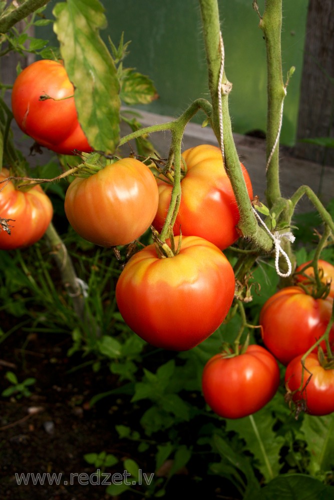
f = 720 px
What depth would a depth sensor at the camera report for the white twine at (276, 234) in centimeters? Roughly 51.2 cm
The ripe red tomato at (177, 294) is how far from the green leaf at (260, 440) in centimeters? Roughly 33.9 cm
What's the camera depth reading for the young leaf at (136, 88) in centimeters? Roughly 67.9 cm
